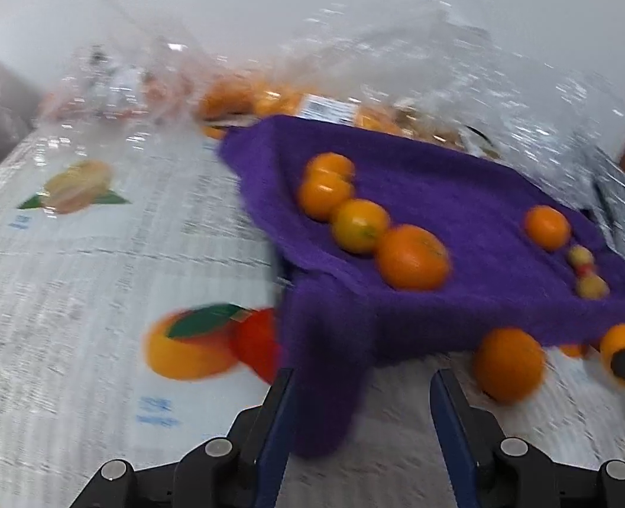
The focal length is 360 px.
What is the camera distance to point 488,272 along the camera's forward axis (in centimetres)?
23.8

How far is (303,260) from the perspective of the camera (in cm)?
15.2

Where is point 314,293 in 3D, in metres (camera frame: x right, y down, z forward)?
(0.001, 0.015, 0.136)

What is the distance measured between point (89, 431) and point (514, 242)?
12.71 inches

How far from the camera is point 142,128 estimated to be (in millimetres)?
274

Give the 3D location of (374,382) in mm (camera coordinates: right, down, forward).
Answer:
(28, 59, 158)

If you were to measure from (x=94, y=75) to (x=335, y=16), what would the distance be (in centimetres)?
27.8

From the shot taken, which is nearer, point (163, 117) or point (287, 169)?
point (287, 169)

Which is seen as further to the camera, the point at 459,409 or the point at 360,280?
the point at 360,280

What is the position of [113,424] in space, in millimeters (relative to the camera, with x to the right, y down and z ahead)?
(-80, 63, 115)

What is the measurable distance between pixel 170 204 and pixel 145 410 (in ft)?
0.466

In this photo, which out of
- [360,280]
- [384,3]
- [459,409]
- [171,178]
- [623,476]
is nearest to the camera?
[623,476]

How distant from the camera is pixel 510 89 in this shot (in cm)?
36.1

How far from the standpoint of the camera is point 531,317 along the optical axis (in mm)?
169

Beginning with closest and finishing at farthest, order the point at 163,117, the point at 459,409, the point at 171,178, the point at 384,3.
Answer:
the point at 459,409
the point at 171,178
the point at 163,117
the point at 384,3

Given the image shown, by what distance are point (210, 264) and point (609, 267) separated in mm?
351

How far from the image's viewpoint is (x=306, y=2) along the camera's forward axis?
0.369m

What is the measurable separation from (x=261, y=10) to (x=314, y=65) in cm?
10.7

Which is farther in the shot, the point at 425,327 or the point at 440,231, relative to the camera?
the point at 440,231

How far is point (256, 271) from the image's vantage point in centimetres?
19.7

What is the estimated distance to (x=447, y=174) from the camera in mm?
337

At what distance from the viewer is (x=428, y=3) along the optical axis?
0.313 metres

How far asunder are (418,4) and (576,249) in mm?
313
